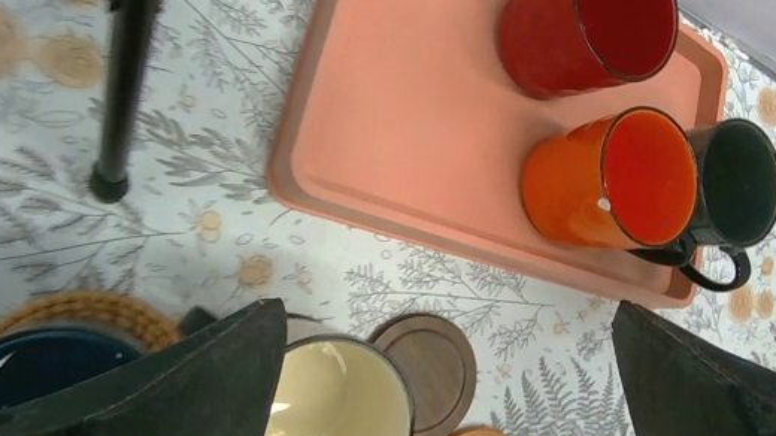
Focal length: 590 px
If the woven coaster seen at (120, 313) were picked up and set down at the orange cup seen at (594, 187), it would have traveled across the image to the right.
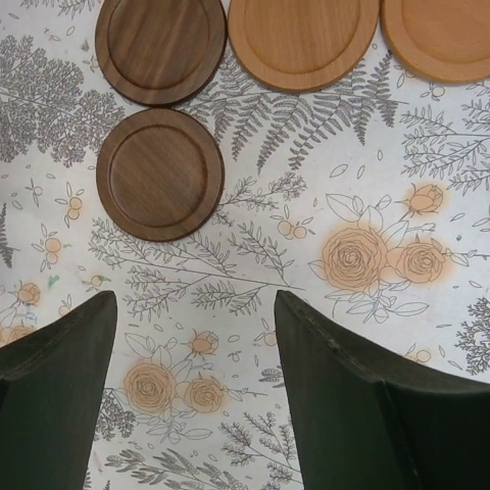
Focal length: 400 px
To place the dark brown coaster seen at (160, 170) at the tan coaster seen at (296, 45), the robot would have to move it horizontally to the right in the image.
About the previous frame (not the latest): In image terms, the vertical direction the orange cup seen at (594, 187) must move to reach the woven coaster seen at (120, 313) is down.
